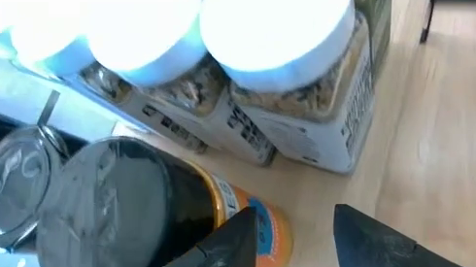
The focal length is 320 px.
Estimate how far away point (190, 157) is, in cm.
20.5
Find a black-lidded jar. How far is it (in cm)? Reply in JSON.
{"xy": [128, 213], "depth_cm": 7.3}
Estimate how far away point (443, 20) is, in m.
0.222
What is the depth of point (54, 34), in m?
0.112
